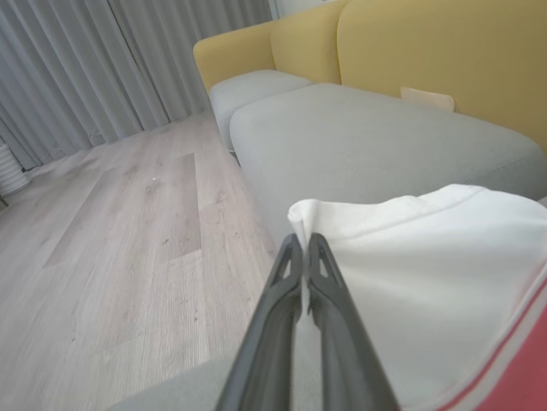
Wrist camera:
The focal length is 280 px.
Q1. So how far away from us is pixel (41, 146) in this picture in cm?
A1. 315 cm

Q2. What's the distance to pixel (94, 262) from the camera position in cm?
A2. 123 cm

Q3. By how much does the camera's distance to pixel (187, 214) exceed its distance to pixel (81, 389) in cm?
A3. 63 cm

